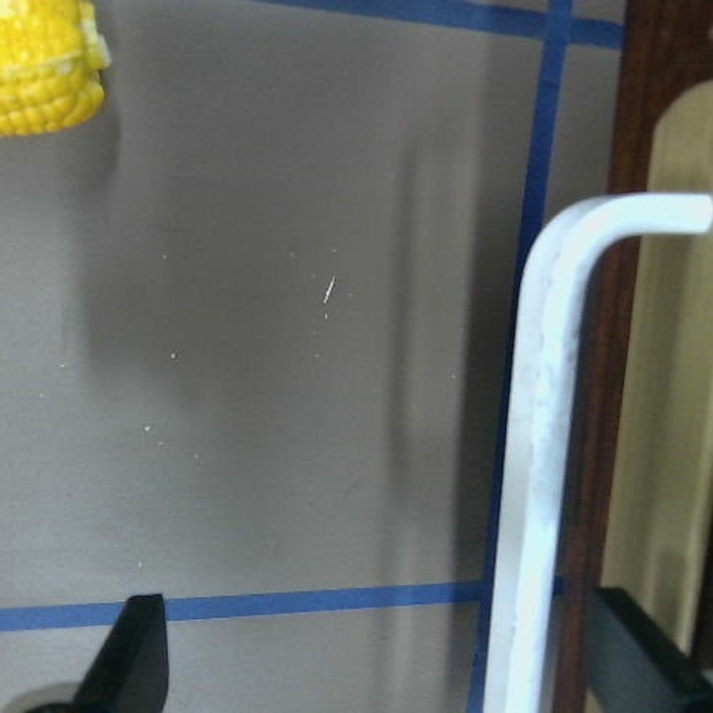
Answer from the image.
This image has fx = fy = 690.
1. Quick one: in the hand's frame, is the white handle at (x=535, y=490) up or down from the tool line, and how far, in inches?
1.3 inches up.
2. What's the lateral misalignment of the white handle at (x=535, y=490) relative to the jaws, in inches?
1.2 inches right.
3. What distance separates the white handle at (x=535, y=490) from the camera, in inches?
5.5 inches.
